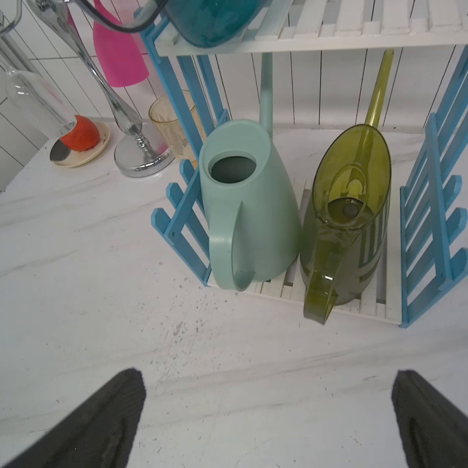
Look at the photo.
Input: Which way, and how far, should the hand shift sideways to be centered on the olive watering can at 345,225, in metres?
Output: Right: 0.071 m
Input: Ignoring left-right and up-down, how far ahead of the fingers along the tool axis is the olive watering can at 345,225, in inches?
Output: Around 6.7 in
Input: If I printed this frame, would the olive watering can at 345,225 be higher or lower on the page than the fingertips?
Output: Higher
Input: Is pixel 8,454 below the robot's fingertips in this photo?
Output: Yes
